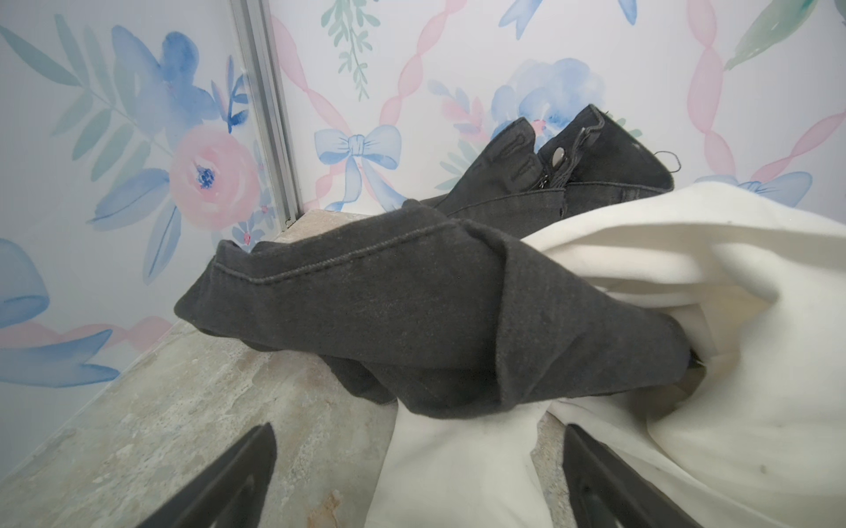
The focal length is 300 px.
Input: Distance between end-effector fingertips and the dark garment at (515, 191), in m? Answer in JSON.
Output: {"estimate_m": 0.207}
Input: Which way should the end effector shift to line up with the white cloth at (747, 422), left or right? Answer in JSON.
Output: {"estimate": "right"}
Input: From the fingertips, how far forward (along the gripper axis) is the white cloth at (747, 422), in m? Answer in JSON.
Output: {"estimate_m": 0.026}
